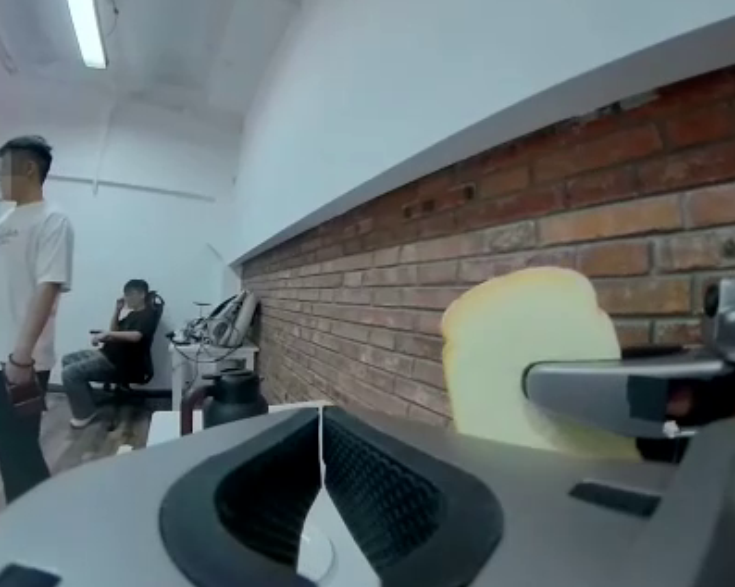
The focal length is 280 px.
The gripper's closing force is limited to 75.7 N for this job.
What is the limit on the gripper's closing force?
The closing force is limited to 75.7 N.

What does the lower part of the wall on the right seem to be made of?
It seems to be made of bricks.

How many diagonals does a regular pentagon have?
A regular pentagon has five diagonals.

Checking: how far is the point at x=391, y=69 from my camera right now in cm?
59.8

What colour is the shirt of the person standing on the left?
The standing person's shirt is white.

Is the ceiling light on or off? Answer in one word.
On

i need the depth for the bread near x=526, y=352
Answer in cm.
16.6

